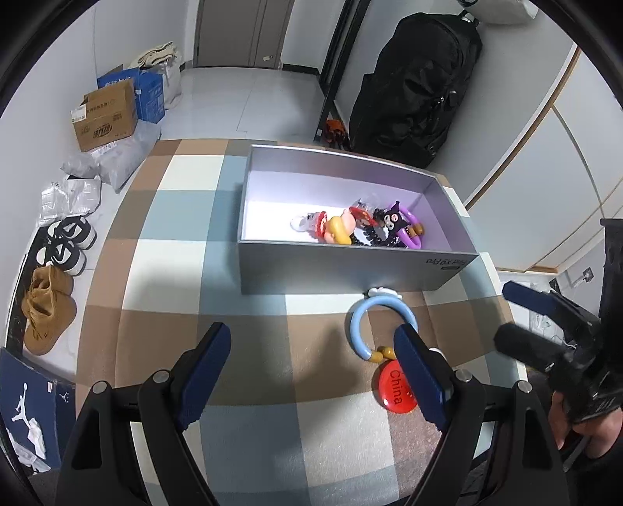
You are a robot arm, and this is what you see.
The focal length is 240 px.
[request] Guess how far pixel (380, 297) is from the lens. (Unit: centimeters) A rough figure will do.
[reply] 18 cm.
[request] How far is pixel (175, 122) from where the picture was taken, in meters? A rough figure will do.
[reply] 0.96 m.
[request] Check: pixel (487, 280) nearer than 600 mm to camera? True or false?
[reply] True.
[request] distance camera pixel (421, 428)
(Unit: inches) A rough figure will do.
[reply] 6 in.
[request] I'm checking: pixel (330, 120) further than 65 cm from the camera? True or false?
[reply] True.
